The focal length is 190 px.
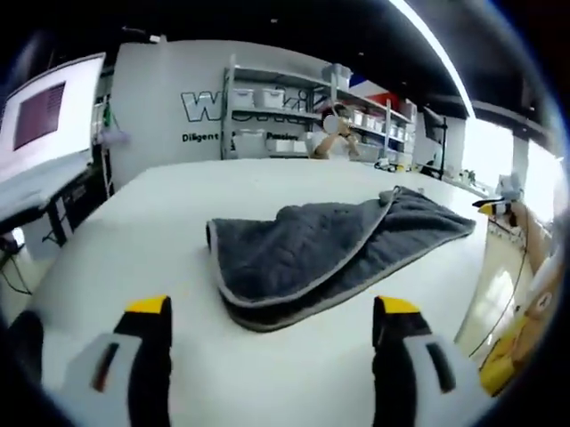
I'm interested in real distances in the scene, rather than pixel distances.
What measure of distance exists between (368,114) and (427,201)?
3946 mm

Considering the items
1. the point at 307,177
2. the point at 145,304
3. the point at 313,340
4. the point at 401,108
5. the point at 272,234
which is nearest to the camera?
the point at 145,304

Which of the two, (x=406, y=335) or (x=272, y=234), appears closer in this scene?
(x=406, y=335)

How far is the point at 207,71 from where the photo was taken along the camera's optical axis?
194.6 cm

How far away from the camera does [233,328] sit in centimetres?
12.8

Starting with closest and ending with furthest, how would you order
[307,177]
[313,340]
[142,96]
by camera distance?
1. [313,340]
2. [307,177]
3. [142,96]

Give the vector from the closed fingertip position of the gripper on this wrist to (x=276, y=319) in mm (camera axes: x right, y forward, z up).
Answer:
(-1, 14, -38)

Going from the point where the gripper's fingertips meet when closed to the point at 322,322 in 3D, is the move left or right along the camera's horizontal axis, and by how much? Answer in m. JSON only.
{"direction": "right", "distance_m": 0.039}

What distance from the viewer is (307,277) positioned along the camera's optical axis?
16.9 cm

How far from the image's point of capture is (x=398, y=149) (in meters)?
4.155

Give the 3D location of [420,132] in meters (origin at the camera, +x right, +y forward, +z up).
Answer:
(4.213, 4.061, 2.419)

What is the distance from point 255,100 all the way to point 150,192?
2.160 meters

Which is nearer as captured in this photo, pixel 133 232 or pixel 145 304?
pixel 145 304

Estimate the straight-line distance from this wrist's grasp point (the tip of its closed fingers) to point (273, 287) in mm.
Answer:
35

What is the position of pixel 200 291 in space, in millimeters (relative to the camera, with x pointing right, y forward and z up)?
(-80, 163, -78)

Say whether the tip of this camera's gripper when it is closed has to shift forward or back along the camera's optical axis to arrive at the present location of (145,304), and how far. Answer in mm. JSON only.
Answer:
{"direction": "back", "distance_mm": 47}

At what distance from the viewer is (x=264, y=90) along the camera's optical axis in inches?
72.72

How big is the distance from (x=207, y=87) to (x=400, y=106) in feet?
16.041

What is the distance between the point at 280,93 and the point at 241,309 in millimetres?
2363

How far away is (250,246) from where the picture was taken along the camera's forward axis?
0.650 feet

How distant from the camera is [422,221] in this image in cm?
30.3

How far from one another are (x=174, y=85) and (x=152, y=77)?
14.83 inches

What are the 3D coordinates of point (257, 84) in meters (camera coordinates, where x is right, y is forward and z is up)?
(-0.345, 2.326, 1.936)

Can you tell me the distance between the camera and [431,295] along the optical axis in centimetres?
14.9

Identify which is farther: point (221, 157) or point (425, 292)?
point (221, 157)

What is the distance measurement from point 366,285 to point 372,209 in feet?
0.541

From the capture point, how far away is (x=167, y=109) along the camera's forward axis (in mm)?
1925
